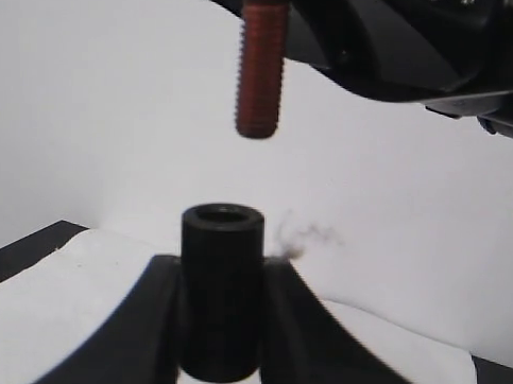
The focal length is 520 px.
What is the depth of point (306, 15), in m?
0.14
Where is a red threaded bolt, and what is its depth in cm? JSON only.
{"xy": [257, 75], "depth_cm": 10.7}
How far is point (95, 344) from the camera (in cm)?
8.0
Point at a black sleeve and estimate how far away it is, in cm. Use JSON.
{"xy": [223, 272], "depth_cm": 10.2}
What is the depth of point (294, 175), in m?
0.68
